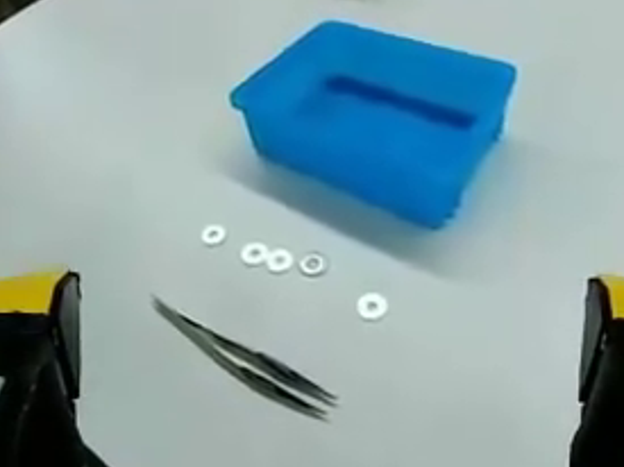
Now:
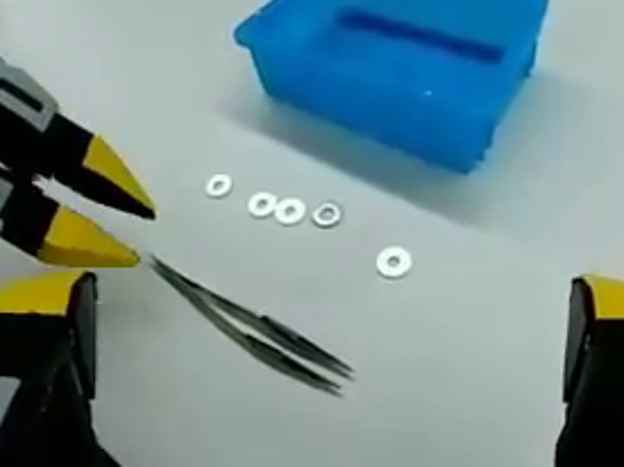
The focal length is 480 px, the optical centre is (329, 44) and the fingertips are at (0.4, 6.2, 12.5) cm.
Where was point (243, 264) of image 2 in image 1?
[237, 306]
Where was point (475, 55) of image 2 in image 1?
[448, 121]
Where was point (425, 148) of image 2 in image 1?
[400, 206]
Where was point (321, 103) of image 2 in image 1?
[307, 163]
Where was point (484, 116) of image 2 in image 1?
[453, 179]
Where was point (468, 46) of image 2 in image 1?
[443, 113]
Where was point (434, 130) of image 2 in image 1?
[408, 190]
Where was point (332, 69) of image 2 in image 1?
[318, 132]
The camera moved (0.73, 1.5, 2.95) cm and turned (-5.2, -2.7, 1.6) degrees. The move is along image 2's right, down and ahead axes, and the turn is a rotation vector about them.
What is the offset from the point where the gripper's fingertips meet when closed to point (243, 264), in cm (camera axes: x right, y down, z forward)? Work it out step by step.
Same point in image 1: (237, 306)
Lens distortion: too large to triangulate
Estimated depth ≈ 22.1 cm
Right of the camera ≈ -4.3 cm
Down from the camera ≈ 11.1 cm
From the fingertips = (right, down, depth) − fingertips = (-4.3, 11.1, 22.1) − (0.4, 6.2, 12.5) = (-4.7, 4.9, 9.6) cm
Is that point where the fingertips would close? no
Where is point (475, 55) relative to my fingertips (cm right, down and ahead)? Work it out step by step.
Same point in image 1: (448, 121)
Lens distortion: too large to triangulate
Estimated depth ≈ 31.4 cm
Right of the camera ≈ 9.9 cm
Down from the camera ≈ 0.7 cm
From the fingertips = (right, down, depth) − fingertips = (9.9, 0.7, 31.4) − (0.4, 6.2, 12.5) = (9.5, -5.5, 18.9) cm
Is that point where the fingertips would close? no
